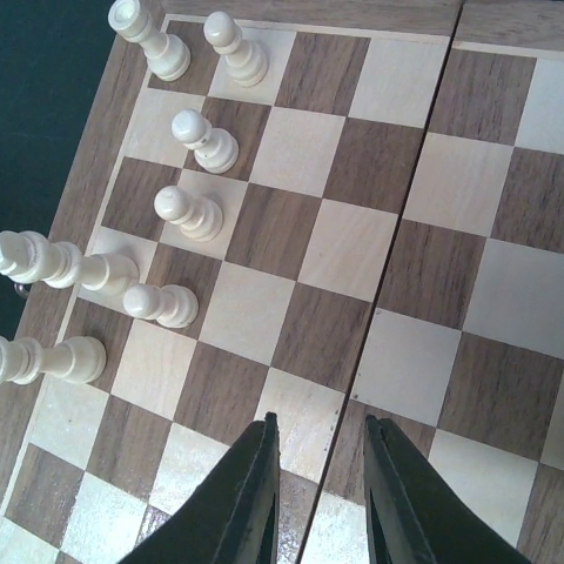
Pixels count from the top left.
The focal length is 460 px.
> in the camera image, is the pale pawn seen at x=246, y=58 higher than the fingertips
Yep.
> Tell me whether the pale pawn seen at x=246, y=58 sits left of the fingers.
Yep
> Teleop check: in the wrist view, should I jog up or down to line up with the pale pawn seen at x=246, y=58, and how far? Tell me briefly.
73 mm up in the tool frame.
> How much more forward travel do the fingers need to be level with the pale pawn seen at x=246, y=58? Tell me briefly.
Close to 114 mm.
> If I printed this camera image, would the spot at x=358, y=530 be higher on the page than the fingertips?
Nope.
